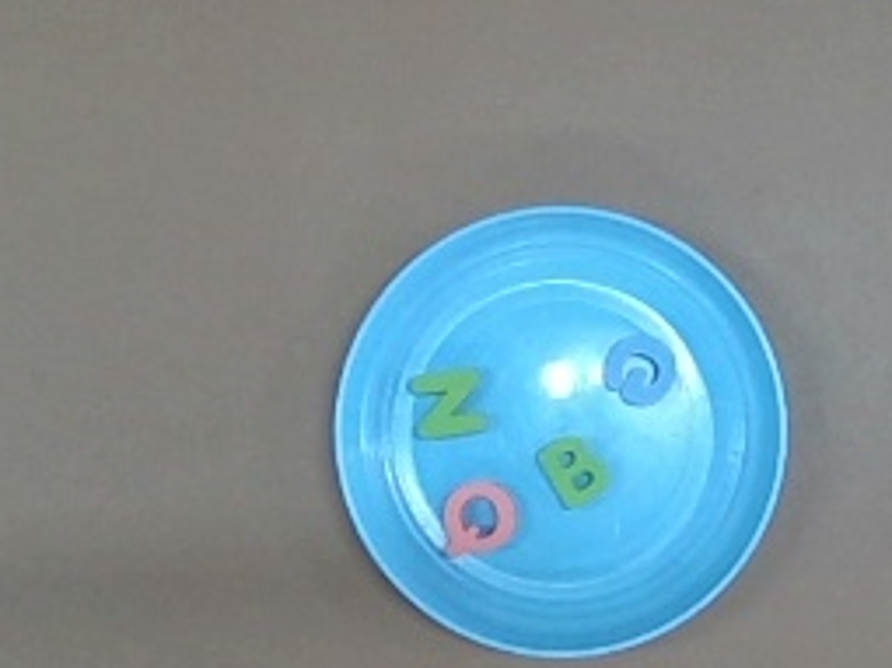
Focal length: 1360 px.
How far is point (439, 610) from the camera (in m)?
0.61
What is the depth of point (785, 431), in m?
0.62
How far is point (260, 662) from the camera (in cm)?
62.3
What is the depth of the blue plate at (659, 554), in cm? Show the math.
Physical span ≈ 20.1 cm
Edge pixels: (334, 431), (788, 431)
Apparent span = 788 - 334 = 454 px
Distance from the camera = focal length × physical span / apparent span = 1360 × 20.1 / 454 = 60.2 cm
